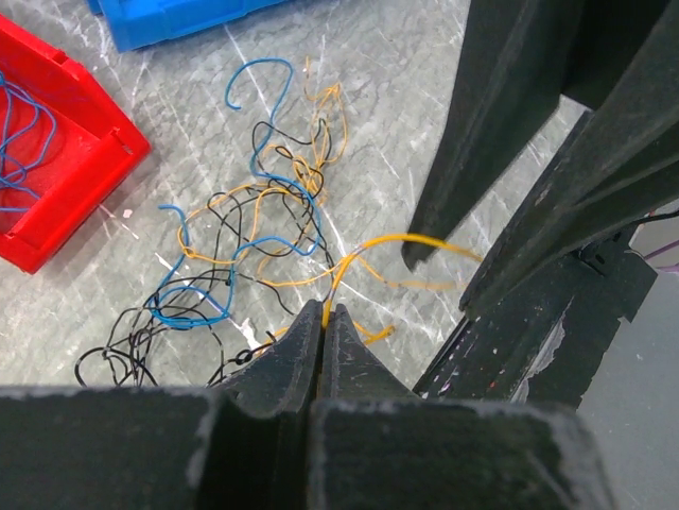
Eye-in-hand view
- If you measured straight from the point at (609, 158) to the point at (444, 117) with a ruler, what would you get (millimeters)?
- ~367 mm
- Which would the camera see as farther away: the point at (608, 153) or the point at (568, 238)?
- the point at (568, 238)
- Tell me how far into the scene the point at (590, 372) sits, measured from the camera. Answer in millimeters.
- ~393 mm
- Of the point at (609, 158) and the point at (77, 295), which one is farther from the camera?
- the point at (77, 295)
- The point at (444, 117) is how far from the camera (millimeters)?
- ~442 mm
